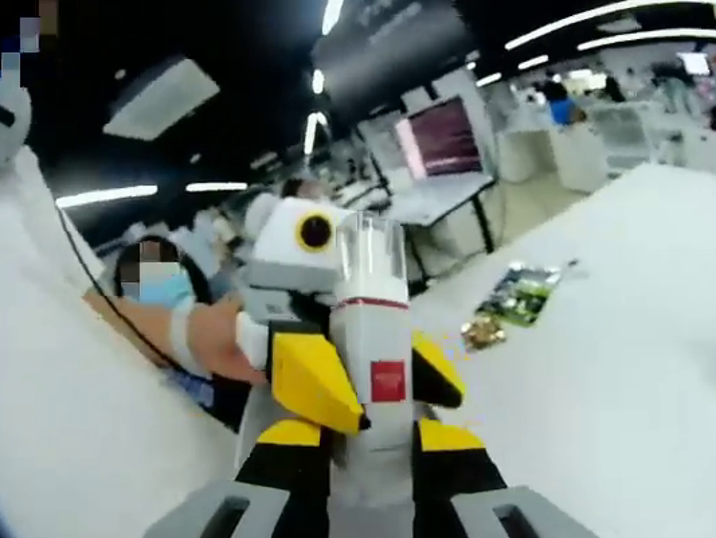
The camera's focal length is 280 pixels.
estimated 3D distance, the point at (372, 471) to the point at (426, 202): 702 millimeters
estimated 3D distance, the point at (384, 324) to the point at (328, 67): 1014 millimeters
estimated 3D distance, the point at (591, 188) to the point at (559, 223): 2306 millimeters
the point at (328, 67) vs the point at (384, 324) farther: The point at (328, 67)
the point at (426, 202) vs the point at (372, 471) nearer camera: The point at (372, 471)
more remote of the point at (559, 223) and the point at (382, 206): The point at (382, 206)
